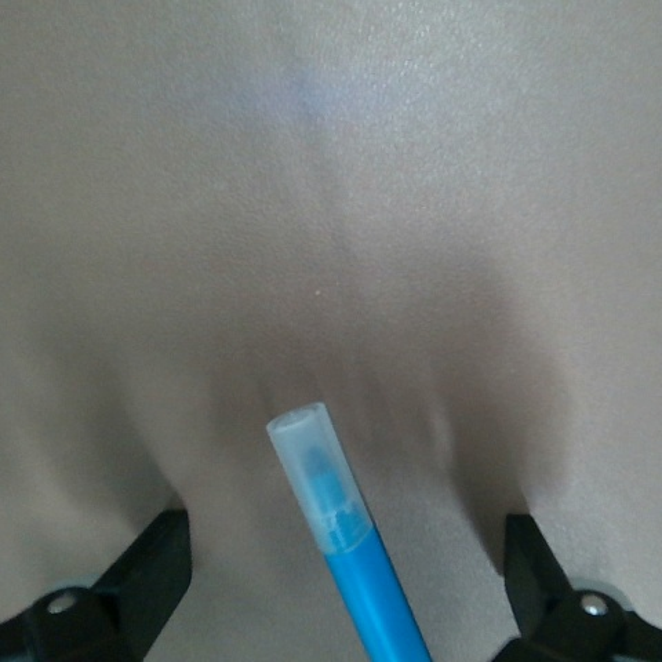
Wrist image vertical direction from the gripper's centerline for the blue marker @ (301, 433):
Up
